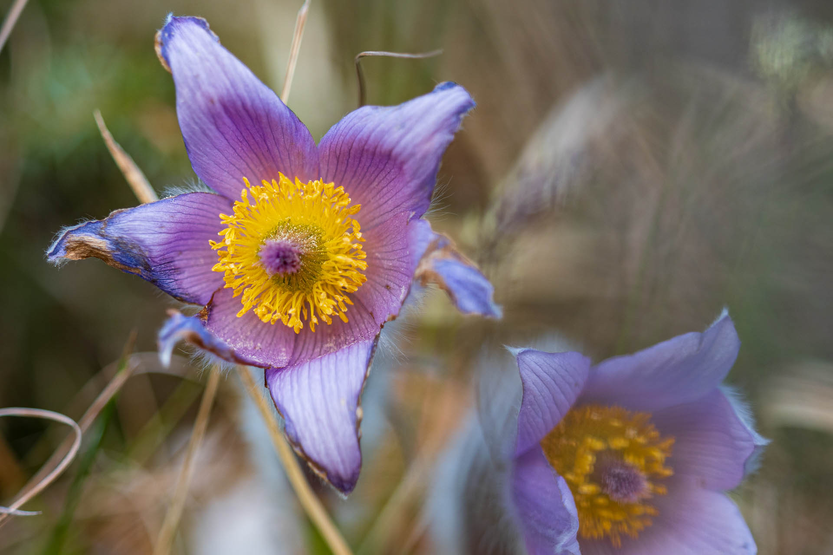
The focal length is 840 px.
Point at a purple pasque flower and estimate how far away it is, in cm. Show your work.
Pixel: (291, 236)
Opposite edges: (188, 20), (355, 483)
Apparent size = √((355 − 188)² + (483 − 20)²) = 492 px
Physical size ≈ 6.1 cm
Distance = focal length × physical size ÷ apparent size = 840 × 6.1 ÷ 492 = 10.4 cm
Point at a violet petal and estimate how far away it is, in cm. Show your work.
Pixel: (231, 115)
Opposite edges: (166, 21), (302, 180)
Apparent size = √((302 − 166)² + (180 − 21)²) = 209 px
Physical size ≈ 2.5 cm
Distance = focal length × physical size ÷ apparent size = 840 × 2.5 ÷ 209 = 10.0 cm
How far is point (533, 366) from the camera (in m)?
0.095
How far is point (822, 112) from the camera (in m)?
0.158
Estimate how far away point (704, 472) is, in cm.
10.7
